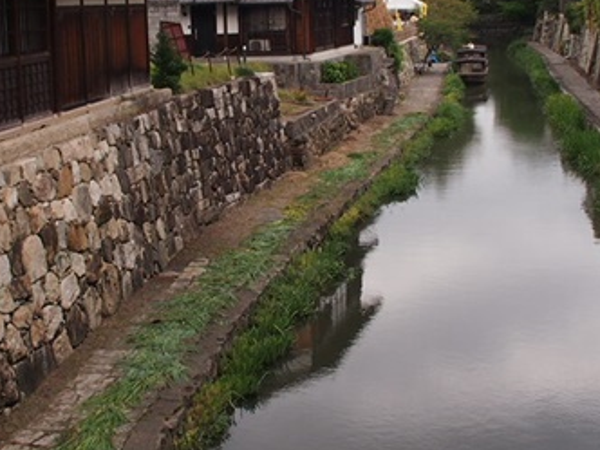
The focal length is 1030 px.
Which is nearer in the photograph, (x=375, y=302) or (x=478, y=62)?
(x=375, y=302)

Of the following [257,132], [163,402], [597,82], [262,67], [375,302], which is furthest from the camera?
[597,82]

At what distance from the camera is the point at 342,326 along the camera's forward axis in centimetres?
1561

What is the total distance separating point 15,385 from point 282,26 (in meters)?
25.2

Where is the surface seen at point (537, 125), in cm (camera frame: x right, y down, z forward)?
(857, -361, 3692)

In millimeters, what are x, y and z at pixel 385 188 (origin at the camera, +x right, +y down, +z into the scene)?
(2039, -880, 24454)

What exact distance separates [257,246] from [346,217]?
13.3 feet

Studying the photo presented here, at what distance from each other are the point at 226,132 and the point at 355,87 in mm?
12761

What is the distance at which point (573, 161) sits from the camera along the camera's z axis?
92.4 ft

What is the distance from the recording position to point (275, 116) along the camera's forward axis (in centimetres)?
2457

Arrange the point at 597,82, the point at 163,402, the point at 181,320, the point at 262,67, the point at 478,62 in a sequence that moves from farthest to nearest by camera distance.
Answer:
the point at 478,62 > the point at 597,82 > the point at 262,67 > the point at 181,320 > the point at 163,402

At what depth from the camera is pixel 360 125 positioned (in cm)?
3315

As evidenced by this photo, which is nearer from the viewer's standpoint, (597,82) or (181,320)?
(181,320)

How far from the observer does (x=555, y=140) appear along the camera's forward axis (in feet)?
109

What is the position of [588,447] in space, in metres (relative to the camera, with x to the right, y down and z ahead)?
(3.11, 2.37, 11.43)

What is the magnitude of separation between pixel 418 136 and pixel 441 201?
7785 millimetres

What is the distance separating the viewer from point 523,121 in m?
38.0

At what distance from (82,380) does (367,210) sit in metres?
11.9

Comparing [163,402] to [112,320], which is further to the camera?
[112,320]

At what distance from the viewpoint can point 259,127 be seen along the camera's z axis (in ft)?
76.1

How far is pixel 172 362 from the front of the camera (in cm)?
1191

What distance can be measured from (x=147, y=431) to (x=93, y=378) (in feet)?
5.01

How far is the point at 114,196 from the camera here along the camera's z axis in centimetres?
1473
